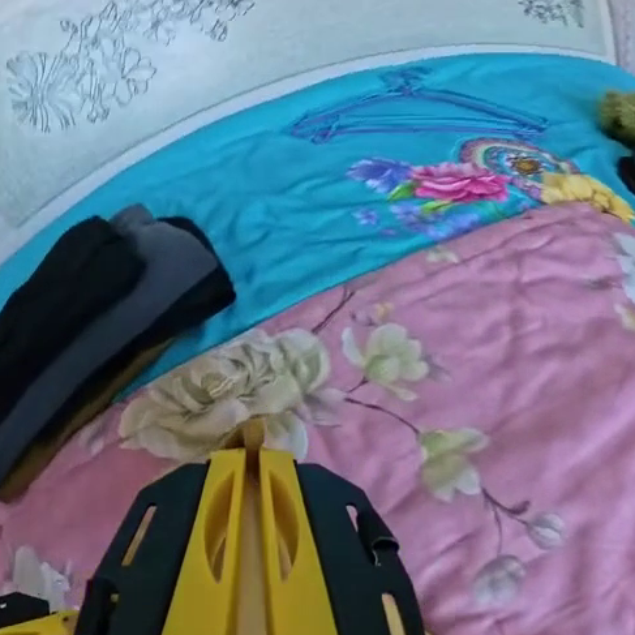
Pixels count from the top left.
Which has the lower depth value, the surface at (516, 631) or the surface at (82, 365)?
the surface at (516, 631)

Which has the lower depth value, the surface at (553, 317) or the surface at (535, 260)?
the surface at (553, 317)

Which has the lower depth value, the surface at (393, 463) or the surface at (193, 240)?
the surface at (393, 463)

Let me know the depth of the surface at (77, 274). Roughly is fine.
about 0.33 m

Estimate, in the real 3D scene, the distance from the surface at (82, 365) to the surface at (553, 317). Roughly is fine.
about 0.45 m

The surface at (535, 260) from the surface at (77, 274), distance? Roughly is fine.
about 0.47 m

